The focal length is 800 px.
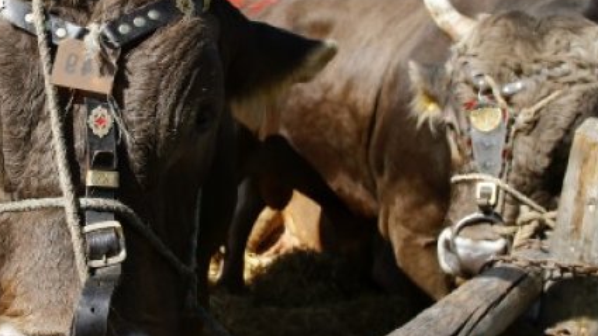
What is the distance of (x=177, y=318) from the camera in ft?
7.22

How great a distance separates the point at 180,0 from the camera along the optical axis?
86.7 inches

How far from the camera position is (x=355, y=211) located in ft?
19.1

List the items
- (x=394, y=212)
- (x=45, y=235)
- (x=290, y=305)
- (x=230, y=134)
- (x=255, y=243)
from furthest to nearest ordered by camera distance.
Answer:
1. (x=255, y=243)
2. (x=290, y=305)
3. (x=394, y=212)
4. (x=230, y=134)
5. (x=45, y=235)

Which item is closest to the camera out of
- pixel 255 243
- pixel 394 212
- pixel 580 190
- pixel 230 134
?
pixel 580 190

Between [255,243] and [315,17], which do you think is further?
[255,243]

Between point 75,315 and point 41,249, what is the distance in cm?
25

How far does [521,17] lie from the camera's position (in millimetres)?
3993

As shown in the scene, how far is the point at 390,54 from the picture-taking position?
5.35 metres

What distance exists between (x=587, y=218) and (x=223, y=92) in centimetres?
118

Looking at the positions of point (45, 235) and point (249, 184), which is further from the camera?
point (249, 184)

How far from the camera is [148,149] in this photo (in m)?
2.02

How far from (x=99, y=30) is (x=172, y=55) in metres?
0.22

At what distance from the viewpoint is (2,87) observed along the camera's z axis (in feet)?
6.54

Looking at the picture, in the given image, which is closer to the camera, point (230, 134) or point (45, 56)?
point (45, 56)

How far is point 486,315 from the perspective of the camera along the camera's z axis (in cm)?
226

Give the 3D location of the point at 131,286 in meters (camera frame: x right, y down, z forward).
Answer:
(-0.40, 0.28, 1.90)

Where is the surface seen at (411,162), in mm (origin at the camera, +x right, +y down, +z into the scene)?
(652, -35, 4715)

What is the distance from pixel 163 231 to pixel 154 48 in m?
0.50

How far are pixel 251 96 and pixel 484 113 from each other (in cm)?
129

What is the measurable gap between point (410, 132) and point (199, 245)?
1.93 metres

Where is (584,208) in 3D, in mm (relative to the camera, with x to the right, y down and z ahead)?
(871, 123, 2527)

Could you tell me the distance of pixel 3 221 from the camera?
77.6 inches
